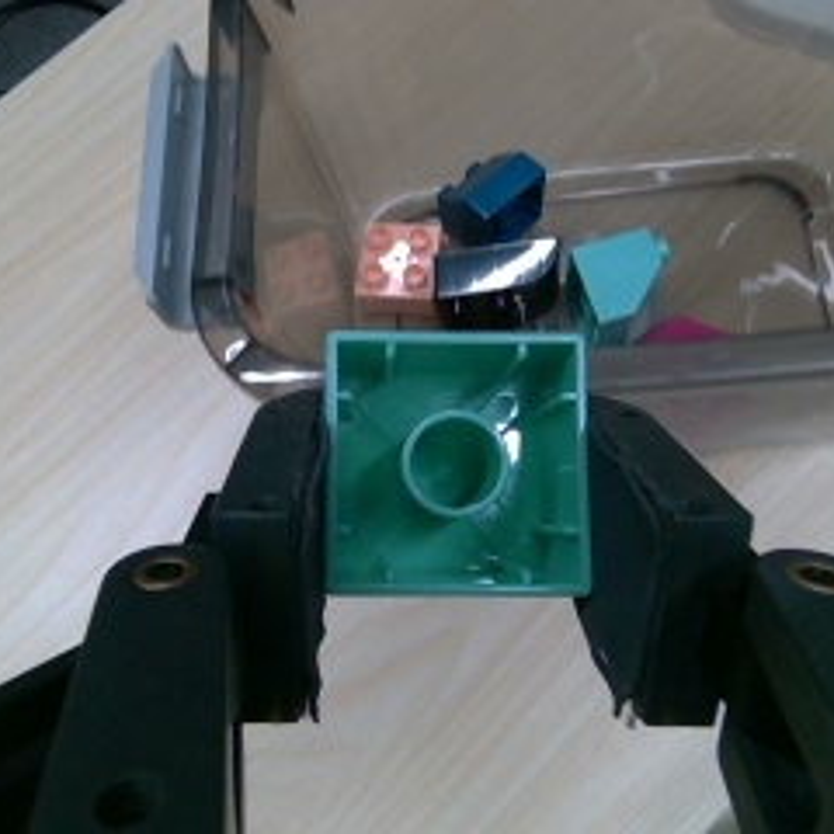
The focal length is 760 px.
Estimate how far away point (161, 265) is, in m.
0.205
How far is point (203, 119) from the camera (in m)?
0.209
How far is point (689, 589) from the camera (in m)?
0.074
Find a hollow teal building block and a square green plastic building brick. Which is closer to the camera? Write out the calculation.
Hollow teal building block: pixel (613, 262), depth ~ 27.2 cm
Square green plastic building brick: pixel (456, 408), depth ~ 10.2 cm
Comparison: 10.2 < 27.2
Closer: square green plastic building brick
